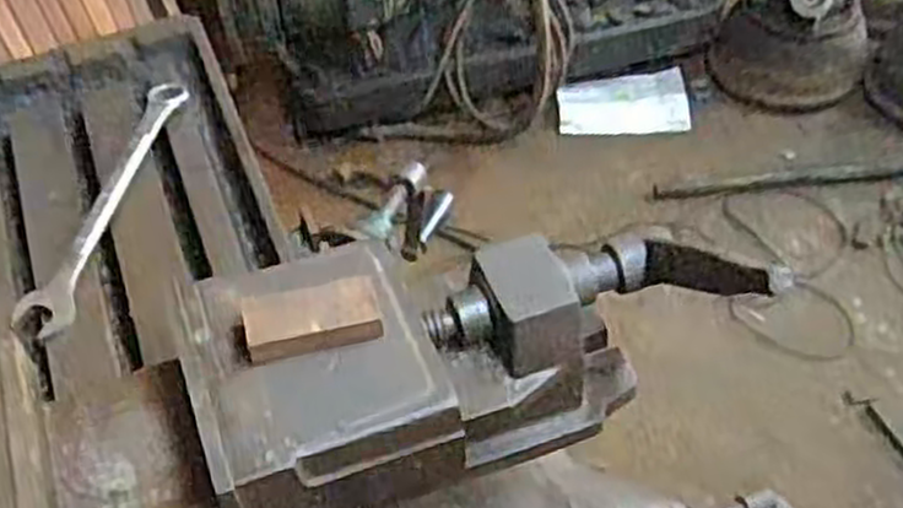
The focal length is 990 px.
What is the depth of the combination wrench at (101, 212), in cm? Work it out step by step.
Edge pixels: (188, 91), (35, 337)
True size across the view: about 22.4 cm
Size in pixels = sqrt((188 - 35)^2 + (337 - 91)^2) = 290 px
Distance from the camera = focal length * true size / size in pixels = 990 * 22.4 / 290 = 76.5 cm
